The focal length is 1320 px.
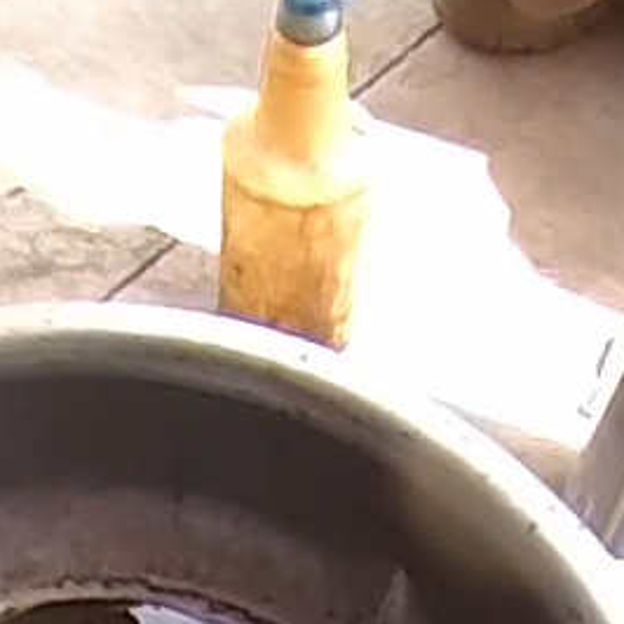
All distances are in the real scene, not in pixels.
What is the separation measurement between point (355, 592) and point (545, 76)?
44.6cm

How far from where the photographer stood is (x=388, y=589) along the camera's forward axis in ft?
2.10

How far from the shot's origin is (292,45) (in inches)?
24.81

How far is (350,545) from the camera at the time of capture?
64.5 centimetres

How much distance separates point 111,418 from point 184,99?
13.98 inches

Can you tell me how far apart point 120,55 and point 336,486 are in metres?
0.45

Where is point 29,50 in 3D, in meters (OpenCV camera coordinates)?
(-0.201, -0.185, 0.951)

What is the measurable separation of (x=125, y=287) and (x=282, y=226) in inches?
6.81

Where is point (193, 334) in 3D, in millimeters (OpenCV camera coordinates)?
(-57, 11, 631)

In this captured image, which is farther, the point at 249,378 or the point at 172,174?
the point at 172,174

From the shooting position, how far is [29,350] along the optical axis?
62.2 cm

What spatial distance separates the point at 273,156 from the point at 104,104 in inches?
10.85

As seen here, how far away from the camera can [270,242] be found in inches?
27.43

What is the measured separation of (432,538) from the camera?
617 millimetres

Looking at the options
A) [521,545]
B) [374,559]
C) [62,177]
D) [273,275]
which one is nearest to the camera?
[521,545]

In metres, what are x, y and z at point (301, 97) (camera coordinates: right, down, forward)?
(-0.006, -0.103, 0.654)

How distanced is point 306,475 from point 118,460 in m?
0.10

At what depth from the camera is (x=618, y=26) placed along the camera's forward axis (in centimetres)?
99.2

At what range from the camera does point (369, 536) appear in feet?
2.09

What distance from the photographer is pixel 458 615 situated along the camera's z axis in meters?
0.61

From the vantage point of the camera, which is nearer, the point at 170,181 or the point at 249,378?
the point at 249,378

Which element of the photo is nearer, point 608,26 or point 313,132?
point 313,132

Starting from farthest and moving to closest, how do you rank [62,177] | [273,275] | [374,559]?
1. [62,177]
2. [273,275]
3. [374,559]
